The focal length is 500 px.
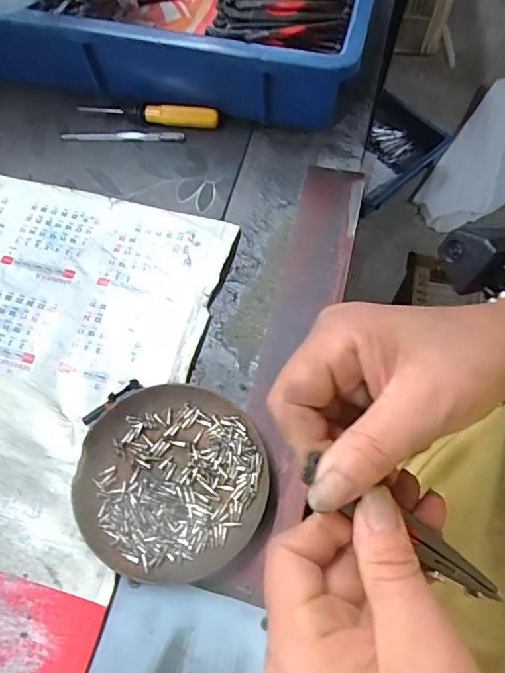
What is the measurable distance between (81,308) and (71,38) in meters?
0.21

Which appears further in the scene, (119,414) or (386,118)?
(386,118)

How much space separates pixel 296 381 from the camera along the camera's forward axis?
0.20m

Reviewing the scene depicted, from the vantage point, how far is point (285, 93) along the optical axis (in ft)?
1.30

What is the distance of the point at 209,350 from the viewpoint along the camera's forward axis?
357 mm

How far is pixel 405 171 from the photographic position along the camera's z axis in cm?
119.6

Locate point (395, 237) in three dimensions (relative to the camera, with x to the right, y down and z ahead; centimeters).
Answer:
(32.7, -22.7, 115.1)

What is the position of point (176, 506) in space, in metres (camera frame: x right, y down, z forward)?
(-0.046, 0.104, 0.307)

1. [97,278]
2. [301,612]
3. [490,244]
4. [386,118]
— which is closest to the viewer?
[301,612]

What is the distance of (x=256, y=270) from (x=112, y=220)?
0.411ft

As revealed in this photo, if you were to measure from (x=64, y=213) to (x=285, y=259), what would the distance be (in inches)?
7.31

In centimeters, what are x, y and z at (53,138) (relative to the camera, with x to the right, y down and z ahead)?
(-17.7, -17.6, 44.6)

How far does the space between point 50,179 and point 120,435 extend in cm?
24.0

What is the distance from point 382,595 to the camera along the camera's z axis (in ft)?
0.57

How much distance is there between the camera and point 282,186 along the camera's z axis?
1.361 feet

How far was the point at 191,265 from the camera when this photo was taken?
0.39 metres

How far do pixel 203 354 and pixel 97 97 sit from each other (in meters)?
0.27

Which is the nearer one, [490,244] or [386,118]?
[490,244]

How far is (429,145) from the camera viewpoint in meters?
1.23

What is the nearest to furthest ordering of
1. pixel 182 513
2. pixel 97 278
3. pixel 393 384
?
pixel 393 384 < pixel 182 513 < pixel 97 278

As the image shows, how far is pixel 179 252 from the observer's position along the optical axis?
1.281 feet

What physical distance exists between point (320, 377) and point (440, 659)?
0.10 metres
